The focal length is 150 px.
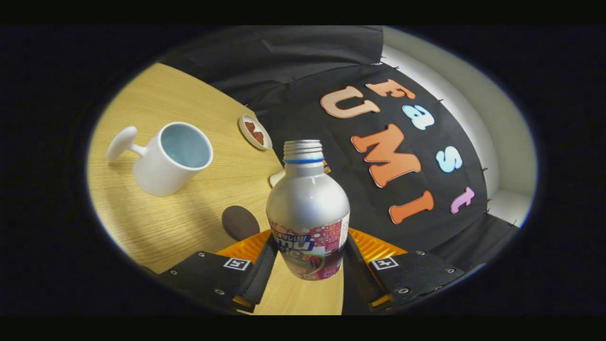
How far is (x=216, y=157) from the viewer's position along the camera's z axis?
290 millimetres

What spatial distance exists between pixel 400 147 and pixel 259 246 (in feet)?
2.715

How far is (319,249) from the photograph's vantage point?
0.105 meters

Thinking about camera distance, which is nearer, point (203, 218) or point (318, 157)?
point (318, 157)

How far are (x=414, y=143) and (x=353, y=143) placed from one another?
1.146ft

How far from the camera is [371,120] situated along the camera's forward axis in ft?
2.424

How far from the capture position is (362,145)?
0.752 meters

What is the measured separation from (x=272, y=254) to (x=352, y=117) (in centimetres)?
82.9

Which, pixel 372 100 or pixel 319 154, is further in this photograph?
pixel 372 100

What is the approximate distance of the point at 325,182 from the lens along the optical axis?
0.357 feet

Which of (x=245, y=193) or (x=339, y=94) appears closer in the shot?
(x=245, y=193)

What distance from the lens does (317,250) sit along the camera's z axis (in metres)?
0.105

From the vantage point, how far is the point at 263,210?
0.386 meters

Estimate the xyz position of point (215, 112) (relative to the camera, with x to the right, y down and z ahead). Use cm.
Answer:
(-26.7, -21.4, 35.1)

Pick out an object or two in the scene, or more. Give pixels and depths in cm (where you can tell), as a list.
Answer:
- small white dish (254, 131)
- cup (166, 158)
- table (156, 227)
- bottle (308, 208): 9.8 cm
- coaster (240, 223): 27.0 cm

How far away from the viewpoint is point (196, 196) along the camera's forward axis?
0.638ft

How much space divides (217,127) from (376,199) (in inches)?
29.67

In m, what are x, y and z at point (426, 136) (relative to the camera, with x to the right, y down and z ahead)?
(0.668, -0.262, 0.656)
